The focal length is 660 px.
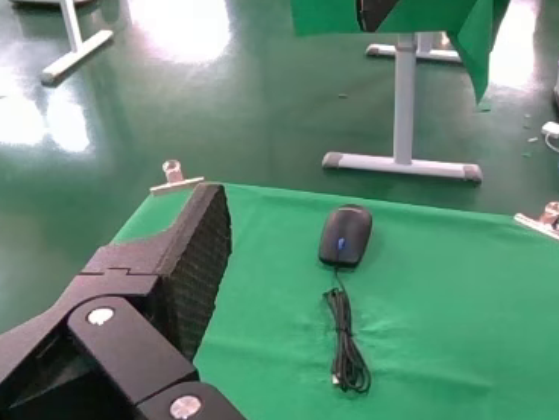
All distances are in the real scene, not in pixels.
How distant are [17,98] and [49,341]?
306.7 centimetres

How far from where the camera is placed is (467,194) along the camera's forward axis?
2.16m

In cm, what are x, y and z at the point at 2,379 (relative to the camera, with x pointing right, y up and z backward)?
(-3.8, -2.4, -10.4)

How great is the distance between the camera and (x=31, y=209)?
2.33m

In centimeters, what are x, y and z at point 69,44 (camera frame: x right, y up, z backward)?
(-100.2, 81.0, -340.7)

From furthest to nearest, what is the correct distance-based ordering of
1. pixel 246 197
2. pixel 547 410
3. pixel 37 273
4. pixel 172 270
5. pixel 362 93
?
pixel 362 93 > pixel 37 273 > pixel 246 197 > pixel 547 410 > pixel 172 270

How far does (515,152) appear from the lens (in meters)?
2.35

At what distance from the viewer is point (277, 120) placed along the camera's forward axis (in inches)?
106.60

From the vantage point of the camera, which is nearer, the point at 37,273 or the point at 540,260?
the point at 540,260

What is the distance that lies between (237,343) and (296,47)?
2.70 meters

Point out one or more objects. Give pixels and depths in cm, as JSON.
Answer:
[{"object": "small black oval mouse", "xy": [345, 235], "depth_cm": 86.1}]

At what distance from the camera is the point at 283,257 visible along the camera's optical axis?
853 millimetres

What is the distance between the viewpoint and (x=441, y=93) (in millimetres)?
2733

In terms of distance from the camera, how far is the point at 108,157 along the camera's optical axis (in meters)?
2.55

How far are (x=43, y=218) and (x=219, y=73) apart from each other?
112.3cm

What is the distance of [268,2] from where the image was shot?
3796 millimetres

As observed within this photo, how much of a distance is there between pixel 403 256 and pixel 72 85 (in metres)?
2.50

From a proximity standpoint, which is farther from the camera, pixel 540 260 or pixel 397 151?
pixel 397 151
